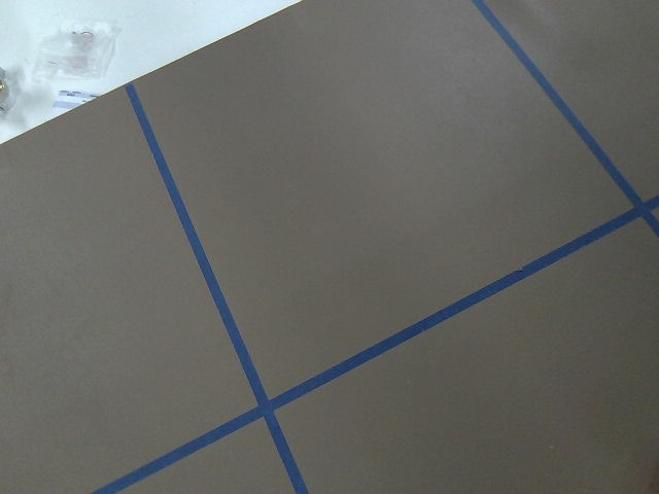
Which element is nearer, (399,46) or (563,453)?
(563,453)

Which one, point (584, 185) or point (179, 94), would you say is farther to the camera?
point (179, 94)

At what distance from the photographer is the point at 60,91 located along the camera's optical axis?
2.280 feet

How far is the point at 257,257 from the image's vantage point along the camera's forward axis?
48.3 centimetres

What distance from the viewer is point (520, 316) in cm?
44.1

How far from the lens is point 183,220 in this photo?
50.3 centimetres

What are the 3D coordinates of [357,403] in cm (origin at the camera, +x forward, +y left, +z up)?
(43.3, -2.6, -14.0)

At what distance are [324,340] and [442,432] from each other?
0.132m

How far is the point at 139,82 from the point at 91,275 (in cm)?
23.3

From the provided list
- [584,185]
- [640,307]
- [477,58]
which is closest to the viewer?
[640,307]

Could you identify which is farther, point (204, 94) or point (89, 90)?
point (89, 90)

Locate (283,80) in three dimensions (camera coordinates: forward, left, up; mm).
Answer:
(542, 52, 191)

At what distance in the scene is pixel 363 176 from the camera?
19.59 inches

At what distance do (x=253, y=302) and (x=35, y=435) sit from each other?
241 millimetres

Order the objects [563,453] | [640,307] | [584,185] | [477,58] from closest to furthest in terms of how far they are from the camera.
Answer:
[563,453], [640,307], [584,185], [477,58]

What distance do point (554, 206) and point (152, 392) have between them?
0.427 metres

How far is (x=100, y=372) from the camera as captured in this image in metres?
0.464

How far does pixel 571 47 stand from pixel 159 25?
1.853ft

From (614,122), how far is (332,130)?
0.290 meters

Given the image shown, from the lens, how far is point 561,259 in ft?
1.486

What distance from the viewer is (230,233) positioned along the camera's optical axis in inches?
19.44

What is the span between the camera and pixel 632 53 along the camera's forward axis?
51.0 cm

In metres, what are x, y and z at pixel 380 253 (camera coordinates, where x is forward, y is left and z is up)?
(0.472, -0.050, -0.005)
